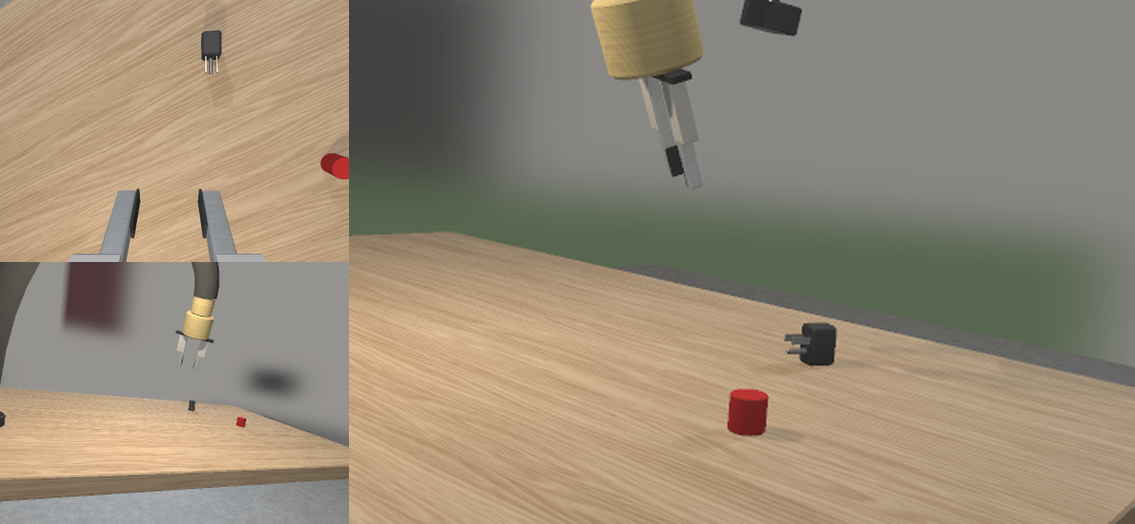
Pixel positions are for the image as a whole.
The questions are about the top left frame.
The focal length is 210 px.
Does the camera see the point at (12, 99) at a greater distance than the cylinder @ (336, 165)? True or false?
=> true
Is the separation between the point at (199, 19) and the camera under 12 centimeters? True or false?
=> false
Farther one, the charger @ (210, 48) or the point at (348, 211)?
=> The point at (348, 211) is deeper.
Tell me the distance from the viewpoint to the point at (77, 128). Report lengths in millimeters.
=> 303 millimeters or so.
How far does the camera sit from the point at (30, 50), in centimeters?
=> Close to 29.8 centimeters.
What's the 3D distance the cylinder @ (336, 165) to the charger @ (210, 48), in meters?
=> Somewhere around 0.197 meters.
